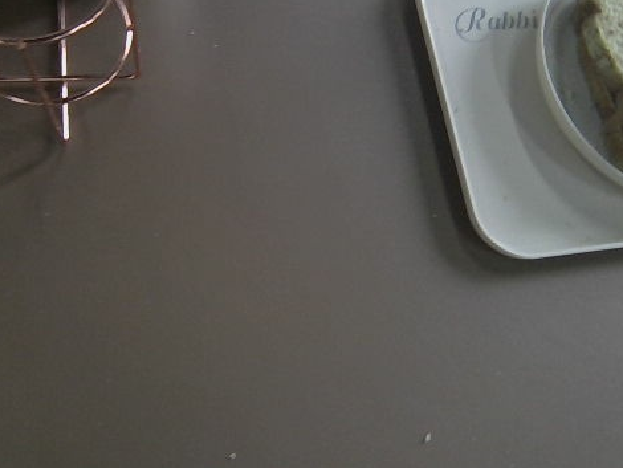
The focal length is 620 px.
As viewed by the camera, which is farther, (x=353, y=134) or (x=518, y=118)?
(x=518, y=118)

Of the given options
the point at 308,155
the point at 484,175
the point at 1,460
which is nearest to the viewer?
the point at 1,460

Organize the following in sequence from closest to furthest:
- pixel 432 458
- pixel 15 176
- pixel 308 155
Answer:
pixel 15 176, pixel 432 458, pixel 308 155

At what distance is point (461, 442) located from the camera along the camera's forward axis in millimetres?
365

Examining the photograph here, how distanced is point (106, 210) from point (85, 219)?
0.013m

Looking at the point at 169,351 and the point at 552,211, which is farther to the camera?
the point at 552,211

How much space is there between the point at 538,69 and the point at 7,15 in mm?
350

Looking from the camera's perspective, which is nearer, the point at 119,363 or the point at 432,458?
the point at 119,363

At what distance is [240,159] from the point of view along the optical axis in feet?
1.220

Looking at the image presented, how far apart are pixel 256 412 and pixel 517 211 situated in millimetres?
210

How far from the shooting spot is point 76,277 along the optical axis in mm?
332

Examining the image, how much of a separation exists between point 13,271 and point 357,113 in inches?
8.92

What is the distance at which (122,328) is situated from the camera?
33.2 cm

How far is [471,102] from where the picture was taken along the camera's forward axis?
42.1cm

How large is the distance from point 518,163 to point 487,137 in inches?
1.08

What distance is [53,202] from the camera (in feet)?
1.110

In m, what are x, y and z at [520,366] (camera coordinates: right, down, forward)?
(0.125, 0.080, 0.385)

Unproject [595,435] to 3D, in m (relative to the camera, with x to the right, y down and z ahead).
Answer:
(0.170, 0.120, 0.386)

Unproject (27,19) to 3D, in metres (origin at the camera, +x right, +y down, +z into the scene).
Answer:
(-0.172, -0.130, 0.358)

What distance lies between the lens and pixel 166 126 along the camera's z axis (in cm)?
36.5

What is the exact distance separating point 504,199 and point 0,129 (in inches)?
12.31

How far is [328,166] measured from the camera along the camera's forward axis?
0.385 metres

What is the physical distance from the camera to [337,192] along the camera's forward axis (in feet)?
1.254
